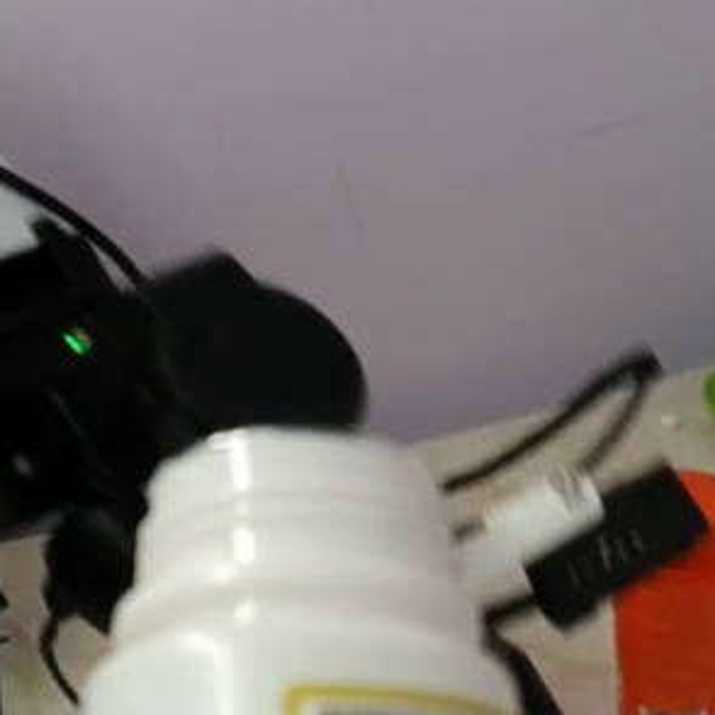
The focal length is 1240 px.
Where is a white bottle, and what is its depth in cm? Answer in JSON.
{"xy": [300, 652], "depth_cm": 7.7}
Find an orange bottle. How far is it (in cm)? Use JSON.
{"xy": [677, 621], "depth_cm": 46.4}
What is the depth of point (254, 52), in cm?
79.5
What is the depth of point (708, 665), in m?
0.469
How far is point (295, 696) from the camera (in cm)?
7.5
